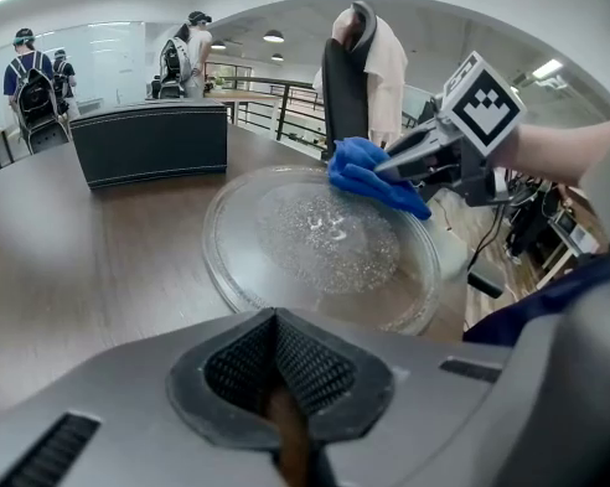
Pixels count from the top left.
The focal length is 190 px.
the depth at the point at 107,143? Give it in m.

0.127 m

What's the z-distance of the point at 127,312 from the camera? Give it in m.

0.091 m

The point at 191,176 — depth? Give it in m.

0.220 m

Not the pixel distance, the real one: how far is the point at 259,129 from the point at 107,143? Give it in m.

3.447 m

Check whether the point at 118,337 lies at a greater depth than the point at 259,129.

no

Range to the point at 409,165? Give it in m.

0.205 m

I want to know how far the point at 303,237 is from the camera. Give it in m.

0.184 m

